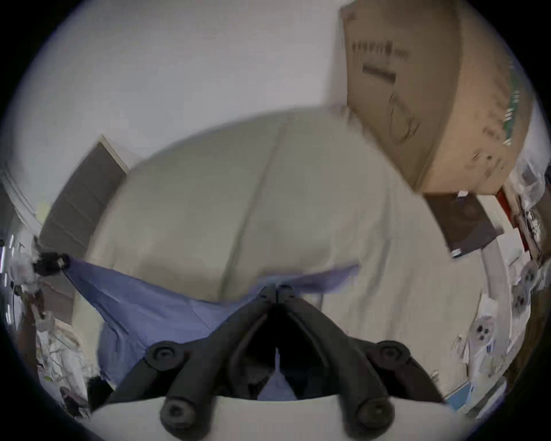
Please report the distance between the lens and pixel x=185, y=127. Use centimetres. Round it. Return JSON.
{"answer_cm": 71}
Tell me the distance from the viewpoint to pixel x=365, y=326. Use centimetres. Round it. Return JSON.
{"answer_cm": 19}
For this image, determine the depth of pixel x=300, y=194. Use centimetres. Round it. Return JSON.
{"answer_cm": 35}
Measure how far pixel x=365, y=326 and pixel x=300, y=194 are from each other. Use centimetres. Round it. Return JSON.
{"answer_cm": 28}
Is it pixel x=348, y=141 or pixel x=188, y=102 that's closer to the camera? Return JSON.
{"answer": "pixel x=348, y=141"}
